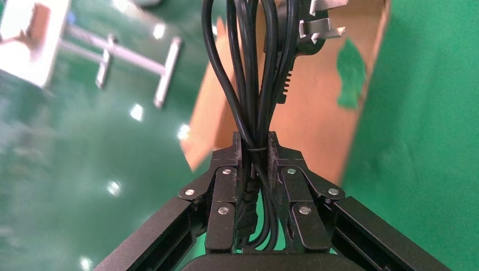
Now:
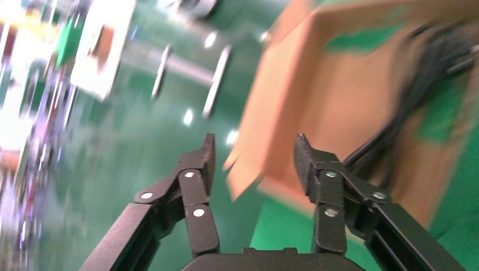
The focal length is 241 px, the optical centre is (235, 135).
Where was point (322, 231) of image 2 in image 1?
on the gripper
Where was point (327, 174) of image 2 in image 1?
on the gripper
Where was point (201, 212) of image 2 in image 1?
on the gripper
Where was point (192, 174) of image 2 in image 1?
on the gripper
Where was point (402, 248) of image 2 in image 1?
on the gripper
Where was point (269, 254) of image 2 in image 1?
on the gripper
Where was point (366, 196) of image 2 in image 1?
on the gripper
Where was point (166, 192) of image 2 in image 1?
on the gripper
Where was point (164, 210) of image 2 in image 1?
on the gripper
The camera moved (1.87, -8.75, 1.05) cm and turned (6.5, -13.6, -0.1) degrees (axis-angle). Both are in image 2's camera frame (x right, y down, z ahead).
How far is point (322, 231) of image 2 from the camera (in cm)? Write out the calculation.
Match in image 1: it moves with the camera, so can't triangulate
Depth ~ 8.4 cm
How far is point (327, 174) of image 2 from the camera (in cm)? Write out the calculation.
Match in image 1: it moves with the camera, so can't triangulate
Depth ~ 12.0 cm
